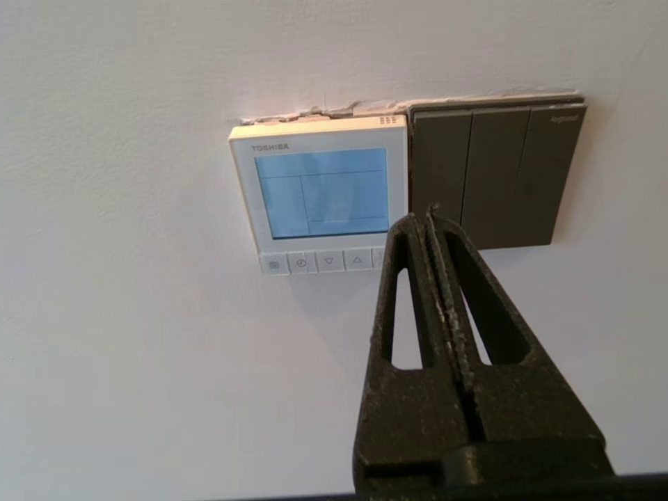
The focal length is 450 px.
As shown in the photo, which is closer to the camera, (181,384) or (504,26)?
(504,26)

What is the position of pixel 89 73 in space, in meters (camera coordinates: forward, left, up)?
(0.220, 0.116, 0.084)

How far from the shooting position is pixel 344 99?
0.223m

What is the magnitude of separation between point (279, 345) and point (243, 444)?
0.340 ft

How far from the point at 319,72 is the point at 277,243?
0.092m

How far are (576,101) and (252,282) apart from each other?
20.7 cm

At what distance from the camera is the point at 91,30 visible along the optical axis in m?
0.209

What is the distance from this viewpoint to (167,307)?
0.298m

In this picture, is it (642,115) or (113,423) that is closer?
(642,115)

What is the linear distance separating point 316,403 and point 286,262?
5.22 inches

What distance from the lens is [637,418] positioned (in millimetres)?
347

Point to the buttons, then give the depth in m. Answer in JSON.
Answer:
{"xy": [323, 261], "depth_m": 0.257}

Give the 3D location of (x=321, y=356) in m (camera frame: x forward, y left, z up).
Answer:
(0.315, 0.008, -0.074)

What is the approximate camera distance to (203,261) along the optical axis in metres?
0.278

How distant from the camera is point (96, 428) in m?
0.345

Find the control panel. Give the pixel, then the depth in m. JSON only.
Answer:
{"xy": [321, 188], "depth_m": 0.230}

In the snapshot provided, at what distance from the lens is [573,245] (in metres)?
0.264

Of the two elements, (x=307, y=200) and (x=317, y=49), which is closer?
(x=317, y=49)

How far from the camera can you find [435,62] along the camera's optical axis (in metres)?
0.213
